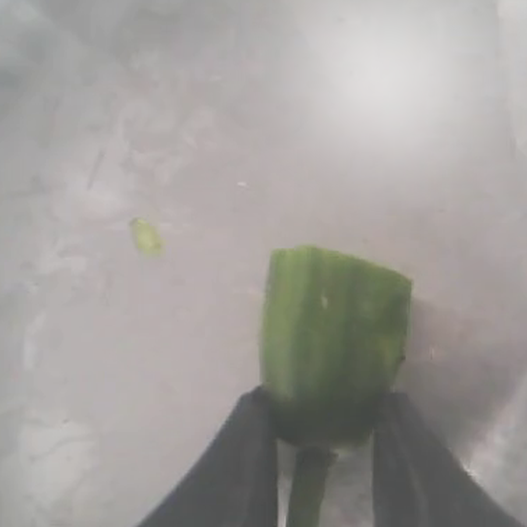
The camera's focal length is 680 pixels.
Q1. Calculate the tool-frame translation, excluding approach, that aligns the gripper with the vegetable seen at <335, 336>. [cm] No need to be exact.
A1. right 0 centimeters, then up 2 centimeters

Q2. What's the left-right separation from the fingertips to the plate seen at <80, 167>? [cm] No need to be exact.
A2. left 5 centimeters

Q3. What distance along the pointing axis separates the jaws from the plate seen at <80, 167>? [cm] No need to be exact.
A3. 4 centimeters

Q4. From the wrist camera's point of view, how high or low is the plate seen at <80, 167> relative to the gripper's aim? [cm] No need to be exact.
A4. up 4 centimeters

